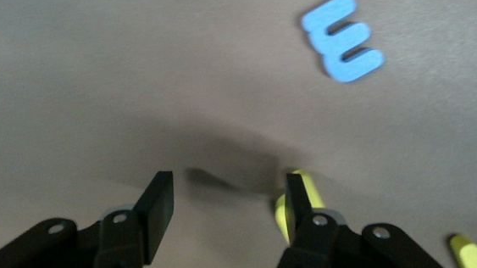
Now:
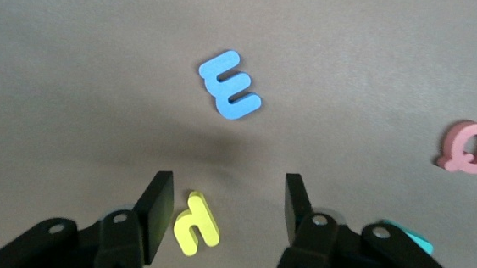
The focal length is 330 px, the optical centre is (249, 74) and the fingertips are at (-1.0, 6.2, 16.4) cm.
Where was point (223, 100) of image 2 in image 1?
[333, 58]
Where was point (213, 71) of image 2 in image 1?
[320, 22]
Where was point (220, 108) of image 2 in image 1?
[330, 68]
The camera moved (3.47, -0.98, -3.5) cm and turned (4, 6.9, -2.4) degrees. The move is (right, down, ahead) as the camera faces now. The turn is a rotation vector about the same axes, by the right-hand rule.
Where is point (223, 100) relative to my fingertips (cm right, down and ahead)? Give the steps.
Match in image 1: (333, 58)
Lens distortion: small
Corrected for the turn = (333, 58) rotated by (-4, -6.9, 2.4) degrees = (292, 84)
Shift in x = 292 - 223 = 69 px
Pixels from centre = 292 - 249 = 43 px
Depth = (focal length * move right - pixels from centre * move ahead) / shift = (330 * 3.47 - 43 * (-3.5)) / 69 = (1145.1 - (-150.5)) / 69 = 1295.6 / 69 = 18.8 cm
Right of the camera = (x - centre x) * depth / focal length = (223 - 249) * 18.8 / 330 = -1.5 cm
Down from the camera = (y - centre y) * depth / focal length = (100 - 74) * 18.8 / 330 = 1.5 cm
Offset = (right, down, depth) - fingertips = (-1.5, 1.5, 18.8) - (-1.0, 6.2, 16.4) = (-0.5, -4.7, 2.4) cm
If I closed now, would that point be between the fingertips? no
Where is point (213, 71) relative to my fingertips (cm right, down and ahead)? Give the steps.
Match in image 1: (320, 22)
Lens distortion: small
Corrected for the turn = (320, 22) rotated by (-4, -6.9, 2.4) degrees = (280, 48)
Shift in x = 280 - 213 = 67 px
Pixels from centre = 280 - 249 = 31 px
Depth = (focal length * move right - pixels from centre * move ahead) / shift = (330 * 3.47 - 31 * (-3.5)) / 67 = (1145.1 - (-108.5)) / 67 = 1253.6 / 67 = 18.7 cm
Right of the camera = (x - centre x) * depth / focal length = (213 - 249) * 18.7 / 330 = -2.0 cm
Down from the camera = (y - centre y) * depth / focal length = (71 - 74) * 18.7 / 330 = -0.2 cm
Offset = (right, down, depth) - fingertips = (-2.0, -0.2, 18.7) - (-1.0, 6.2, 16.4) = (-1.0, -6.4, 2.3) cm
If I closed now, would that point be between the fingertips? no
